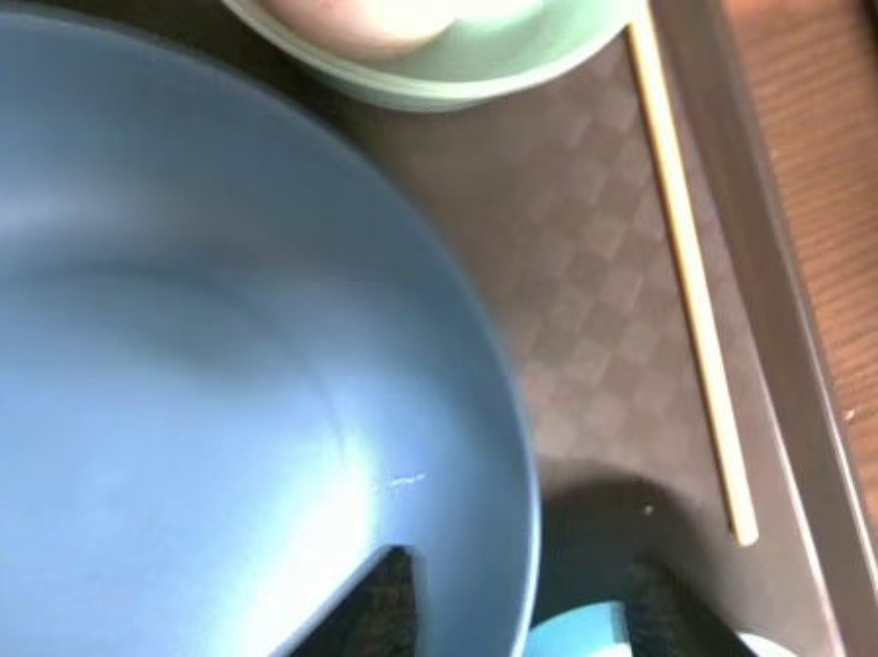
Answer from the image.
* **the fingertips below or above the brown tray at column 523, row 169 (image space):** Below.
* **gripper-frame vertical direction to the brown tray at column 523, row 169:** Up.
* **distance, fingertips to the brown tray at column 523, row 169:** 5.1 inches.
